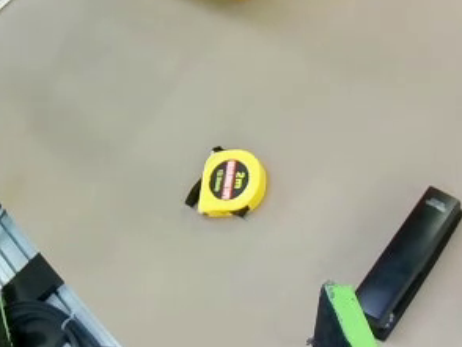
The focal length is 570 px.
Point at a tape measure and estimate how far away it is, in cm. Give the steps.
Location: (233, 186)
Opposite edges: (215, 215), (248, 153)
Span in pixels = √((248 - 215)² + (215 - 153)²) = 70 px
Actual span ≈ 6.3 cm
Distance from the camera = focal length · actual span / span in pixels = 570 · 6.3 / 70 = 51.3 cm
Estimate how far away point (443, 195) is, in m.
0.385
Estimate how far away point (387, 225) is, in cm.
43.1
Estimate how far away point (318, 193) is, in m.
0.476
